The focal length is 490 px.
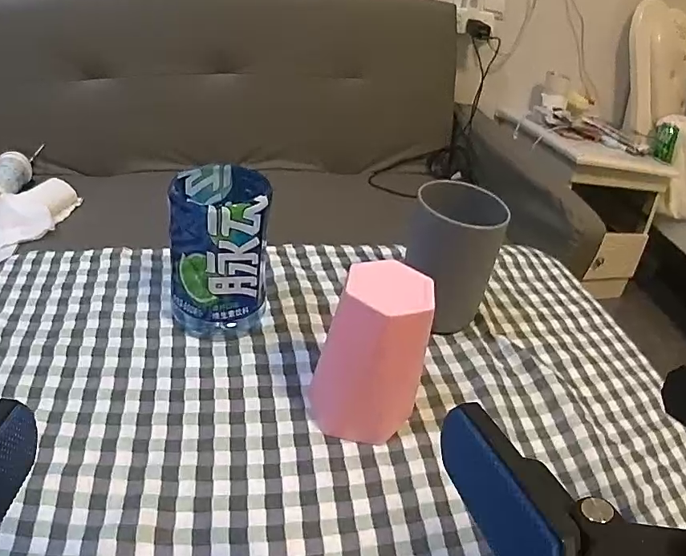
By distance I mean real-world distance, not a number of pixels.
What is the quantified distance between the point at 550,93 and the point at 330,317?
48.27 inches

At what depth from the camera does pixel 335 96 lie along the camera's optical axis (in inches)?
43.30

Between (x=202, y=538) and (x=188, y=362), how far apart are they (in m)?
0.132

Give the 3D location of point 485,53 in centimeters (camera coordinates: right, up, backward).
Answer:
(42.0, 60.4, -122.9)

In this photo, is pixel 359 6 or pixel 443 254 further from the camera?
pixel 359 6

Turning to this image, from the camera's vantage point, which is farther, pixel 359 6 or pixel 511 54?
pixel 511 54

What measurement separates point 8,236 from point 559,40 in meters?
1.548

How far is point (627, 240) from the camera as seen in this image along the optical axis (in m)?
1.323

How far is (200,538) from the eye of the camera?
215 millimetres

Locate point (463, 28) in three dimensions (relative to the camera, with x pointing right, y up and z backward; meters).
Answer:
(0.350, 0.652, -1.177)

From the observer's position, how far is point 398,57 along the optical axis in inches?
43.35

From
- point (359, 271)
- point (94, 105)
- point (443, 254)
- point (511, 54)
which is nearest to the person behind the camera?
point (359, 271)

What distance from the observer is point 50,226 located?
2.527ft

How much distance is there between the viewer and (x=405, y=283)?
0.870 ft

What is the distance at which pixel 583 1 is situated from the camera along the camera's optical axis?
1237mm

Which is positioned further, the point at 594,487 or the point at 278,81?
the point at 278,81

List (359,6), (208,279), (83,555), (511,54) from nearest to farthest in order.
(83,555), (208,279), (359,6), (511,54)

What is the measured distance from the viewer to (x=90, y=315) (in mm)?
338

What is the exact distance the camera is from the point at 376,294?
253 mm

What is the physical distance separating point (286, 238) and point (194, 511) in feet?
2.282

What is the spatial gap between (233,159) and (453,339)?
0.849 meters

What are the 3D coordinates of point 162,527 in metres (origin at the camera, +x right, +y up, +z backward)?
(-0.085, -0.128, -0.215)

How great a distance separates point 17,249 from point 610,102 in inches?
69.84
